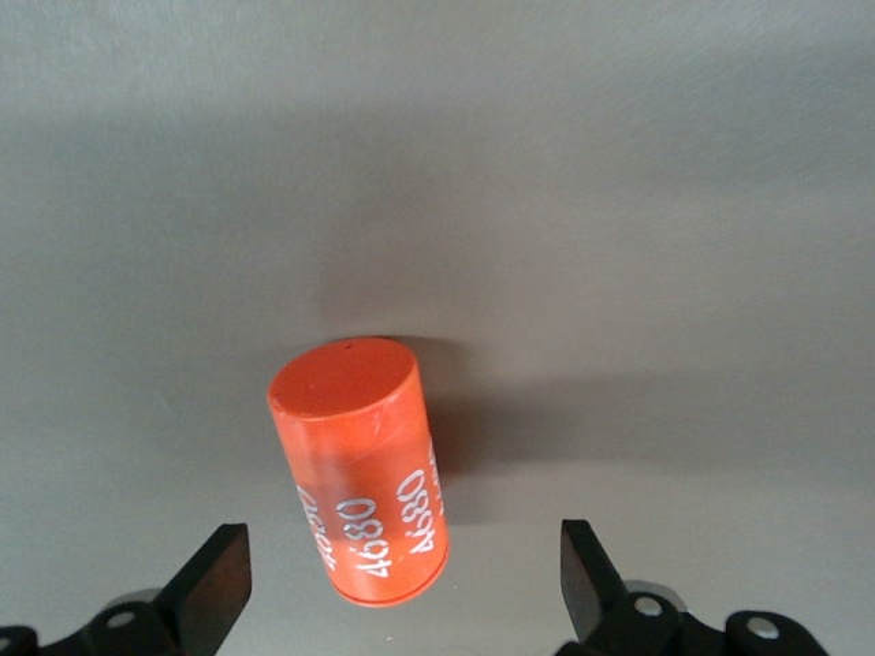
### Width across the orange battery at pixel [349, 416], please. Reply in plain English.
43mm, roughly.

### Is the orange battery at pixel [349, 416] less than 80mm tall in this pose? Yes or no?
Yes.

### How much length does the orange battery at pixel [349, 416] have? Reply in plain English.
That's around 89mm.

